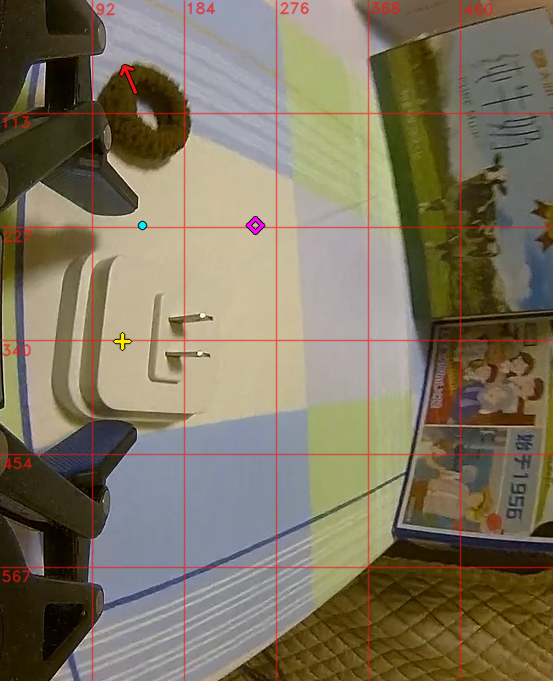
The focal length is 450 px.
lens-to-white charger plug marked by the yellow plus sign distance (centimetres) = 15.1
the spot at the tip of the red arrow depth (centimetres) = 18.1
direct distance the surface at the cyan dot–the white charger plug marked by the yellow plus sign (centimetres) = 6.6
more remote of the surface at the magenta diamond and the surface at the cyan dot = surface at the magenta diamond
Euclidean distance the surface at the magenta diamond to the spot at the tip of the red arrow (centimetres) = 11.4
